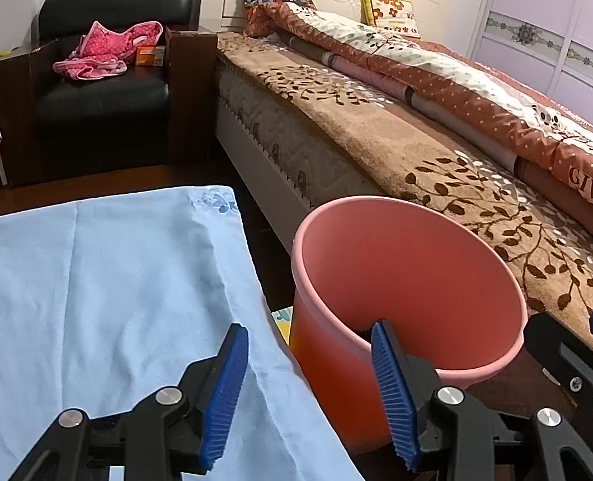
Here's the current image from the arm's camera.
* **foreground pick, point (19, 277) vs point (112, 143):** point (19, 277)
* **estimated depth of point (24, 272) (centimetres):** 24.1
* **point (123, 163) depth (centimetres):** 122.5
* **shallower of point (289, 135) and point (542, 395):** point (542, 395)
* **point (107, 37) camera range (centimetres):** 112.0
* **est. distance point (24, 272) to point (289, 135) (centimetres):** 64.6
